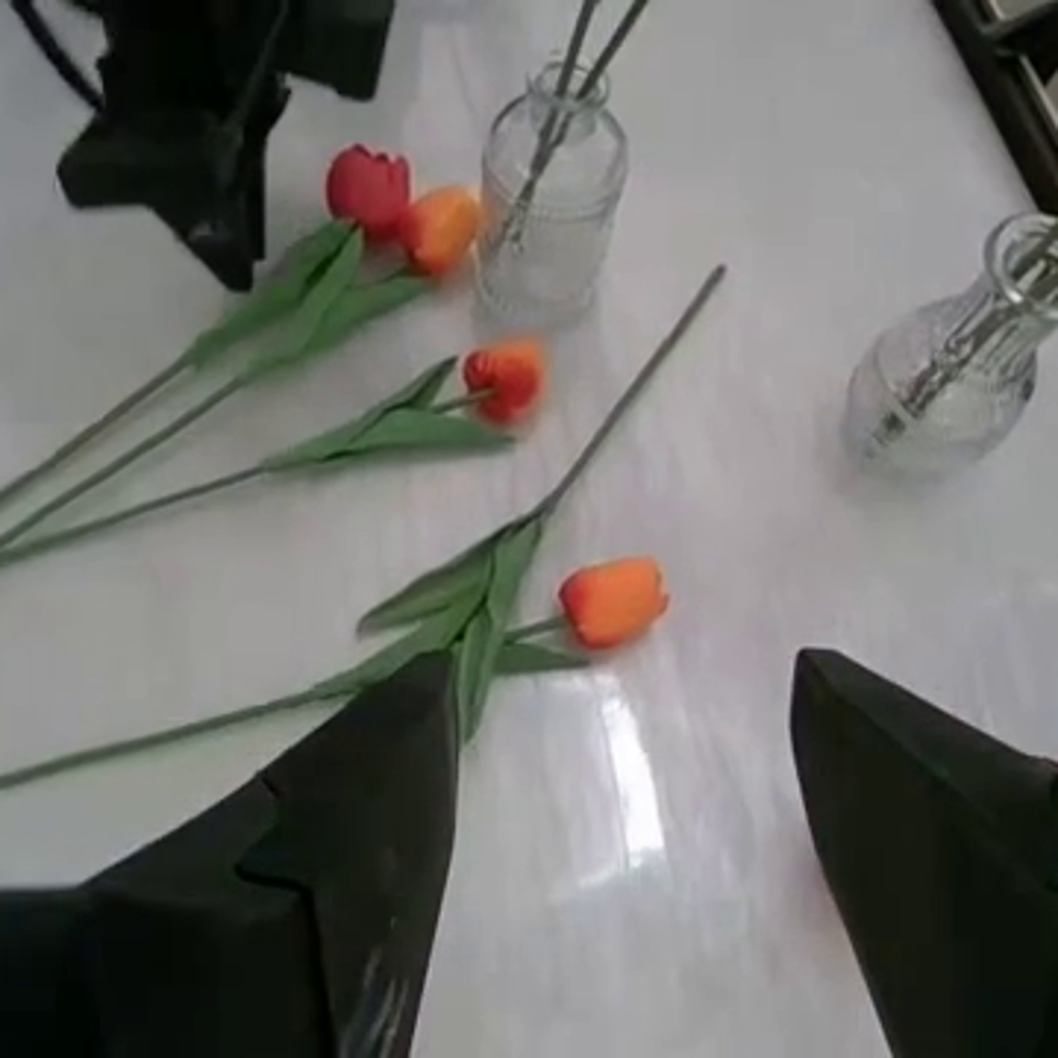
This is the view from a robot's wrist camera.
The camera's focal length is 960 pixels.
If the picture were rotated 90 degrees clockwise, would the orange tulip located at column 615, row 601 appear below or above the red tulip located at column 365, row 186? Below.
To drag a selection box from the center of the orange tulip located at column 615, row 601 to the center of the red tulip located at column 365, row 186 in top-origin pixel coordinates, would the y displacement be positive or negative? Negative.
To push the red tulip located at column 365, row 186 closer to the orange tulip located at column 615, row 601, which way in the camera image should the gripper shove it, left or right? Right.
